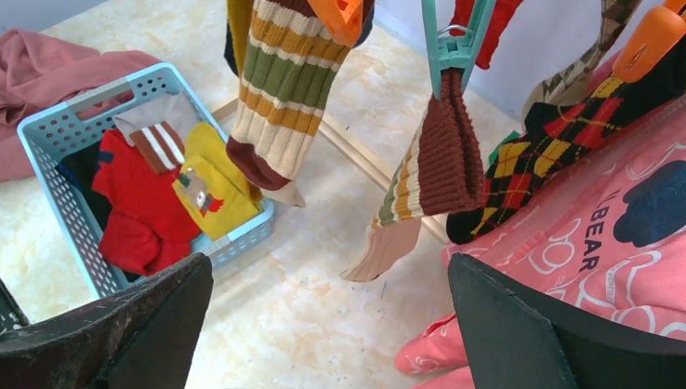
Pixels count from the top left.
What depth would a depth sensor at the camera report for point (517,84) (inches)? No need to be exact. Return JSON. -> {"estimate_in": 26}
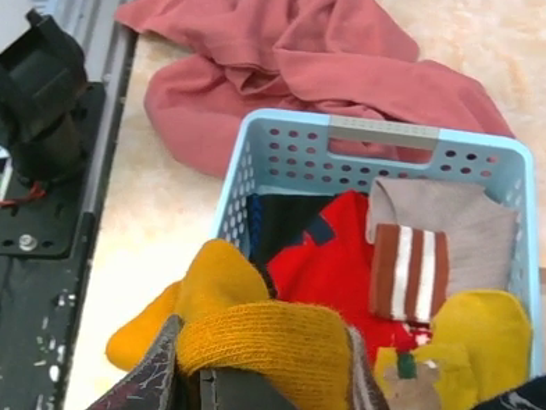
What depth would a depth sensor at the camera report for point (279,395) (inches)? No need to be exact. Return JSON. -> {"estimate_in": 4}
